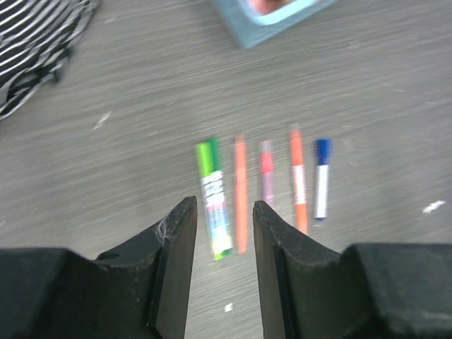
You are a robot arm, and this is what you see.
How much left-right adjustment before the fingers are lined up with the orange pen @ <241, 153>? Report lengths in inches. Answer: 0.8 in to the right
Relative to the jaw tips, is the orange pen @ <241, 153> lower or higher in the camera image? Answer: higher
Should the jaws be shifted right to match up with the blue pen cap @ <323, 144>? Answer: yes
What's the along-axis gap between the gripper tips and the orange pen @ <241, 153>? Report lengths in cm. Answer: 14.9 cm
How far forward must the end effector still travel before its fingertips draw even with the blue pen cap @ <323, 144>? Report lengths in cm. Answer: 16.9 cm
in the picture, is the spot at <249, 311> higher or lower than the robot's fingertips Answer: lower
